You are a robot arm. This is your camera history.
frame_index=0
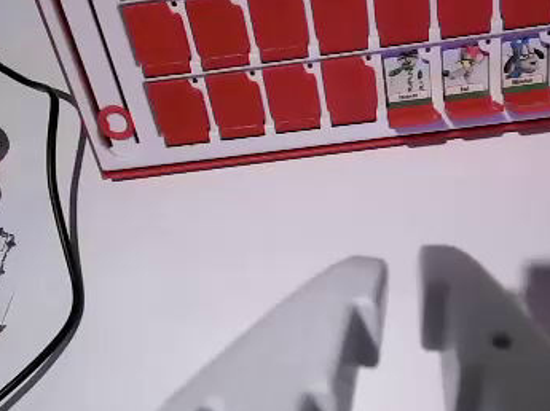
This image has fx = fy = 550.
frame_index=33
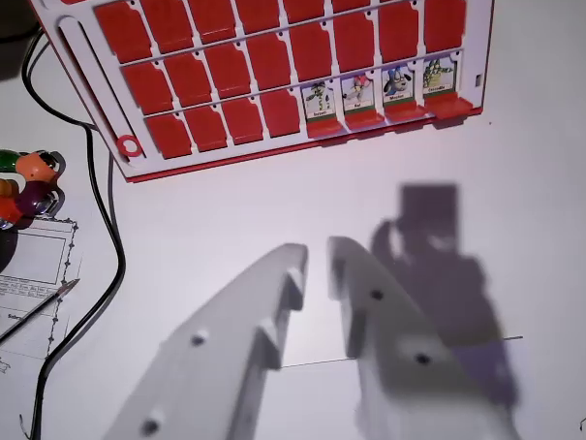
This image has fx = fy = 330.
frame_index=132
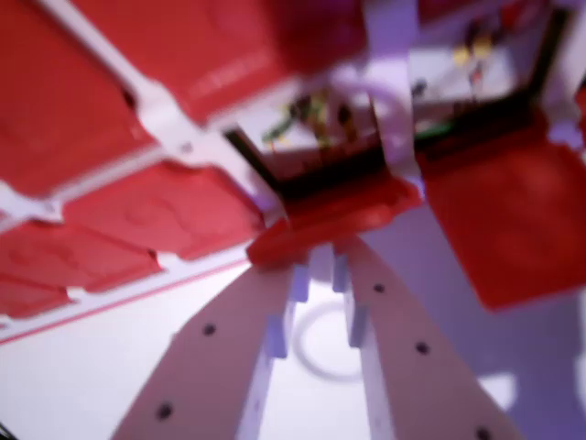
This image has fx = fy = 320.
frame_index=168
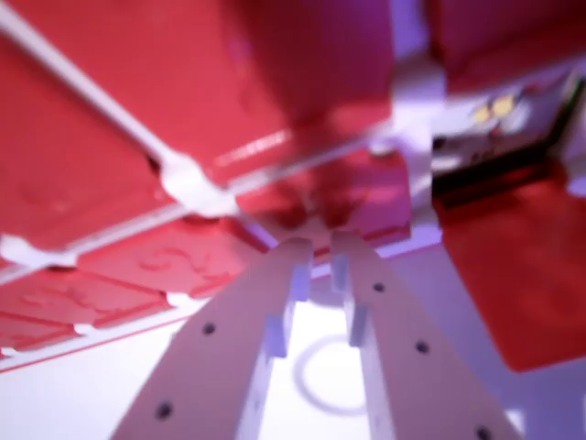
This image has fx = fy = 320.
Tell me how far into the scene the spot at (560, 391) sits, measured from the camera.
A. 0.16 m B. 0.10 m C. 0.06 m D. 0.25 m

B. 0.10 m

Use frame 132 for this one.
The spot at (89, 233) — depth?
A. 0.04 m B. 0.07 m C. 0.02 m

B. 0.07 m

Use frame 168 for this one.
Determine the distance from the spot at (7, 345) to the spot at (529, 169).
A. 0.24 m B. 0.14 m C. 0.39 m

B. 0.14 m

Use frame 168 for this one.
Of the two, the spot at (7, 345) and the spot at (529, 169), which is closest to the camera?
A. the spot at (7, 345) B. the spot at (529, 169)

B. the spot at (529, 169)

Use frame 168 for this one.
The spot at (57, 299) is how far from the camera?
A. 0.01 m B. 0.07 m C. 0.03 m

B. 0.07 m

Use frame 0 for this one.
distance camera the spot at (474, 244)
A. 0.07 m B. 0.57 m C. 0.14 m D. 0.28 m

D. 0.28 m

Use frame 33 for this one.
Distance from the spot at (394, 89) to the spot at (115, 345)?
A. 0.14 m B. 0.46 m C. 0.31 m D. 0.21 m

C. 0.31 m

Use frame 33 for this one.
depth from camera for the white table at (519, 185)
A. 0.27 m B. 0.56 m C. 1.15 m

A. 0.27 m

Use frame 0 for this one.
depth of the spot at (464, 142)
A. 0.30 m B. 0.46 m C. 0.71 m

A. 0.30 m

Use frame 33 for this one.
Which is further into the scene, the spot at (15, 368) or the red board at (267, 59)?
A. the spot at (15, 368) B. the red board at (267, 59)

A. the spot at (15, 368)

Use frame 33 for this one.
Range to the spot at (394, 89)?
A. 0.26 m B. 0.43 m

A. 0.26 m

